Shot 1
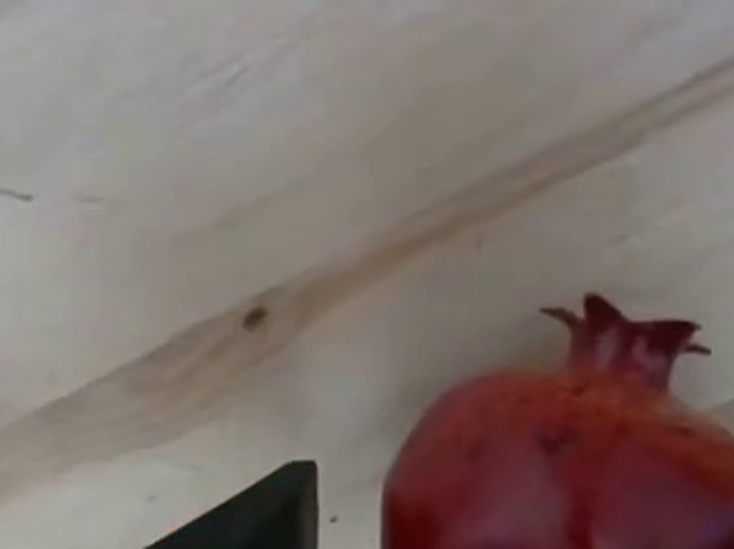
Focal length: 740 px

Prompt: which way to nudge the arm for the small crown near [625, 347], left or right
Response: right

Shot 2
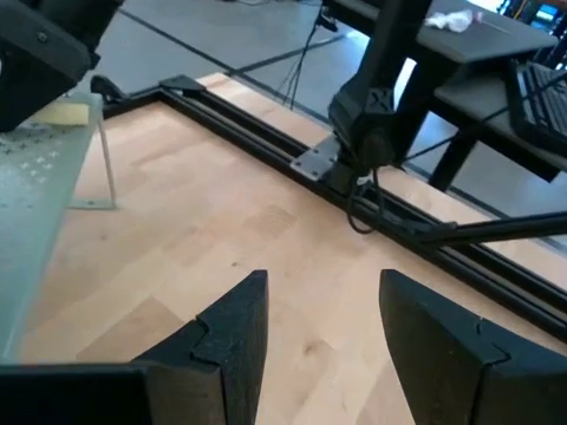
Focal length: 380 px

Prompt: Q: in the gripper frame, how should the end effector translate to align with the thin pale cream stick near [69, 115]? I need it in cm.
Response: 20.4 cm left and 2.5 cm up

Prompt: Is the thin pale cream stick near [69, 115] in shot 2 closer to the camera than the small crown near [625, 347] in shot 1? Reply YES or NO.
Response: NO

